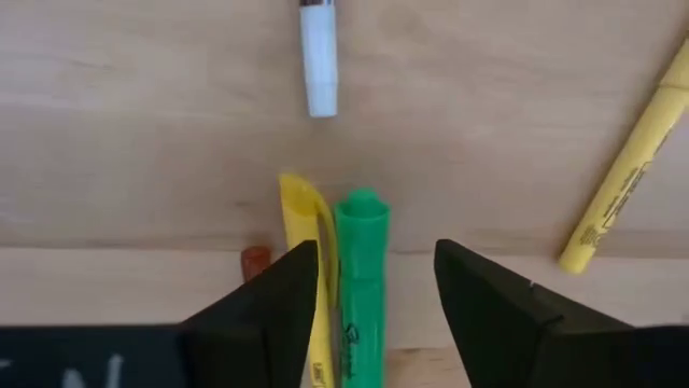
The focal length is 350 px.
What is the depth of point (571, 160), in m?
0.133
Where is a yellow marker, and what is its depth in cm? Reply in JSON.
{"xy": [304, 231], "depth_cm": 11.6}
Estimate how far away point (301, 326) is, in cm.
8.3
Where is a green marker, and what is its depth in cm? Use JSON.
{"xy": [361, 281], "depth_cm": 12.2}
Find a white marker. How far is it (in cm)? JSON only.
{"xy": [318, 58], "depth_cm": 10.5}
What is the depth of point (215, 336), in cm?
4.1
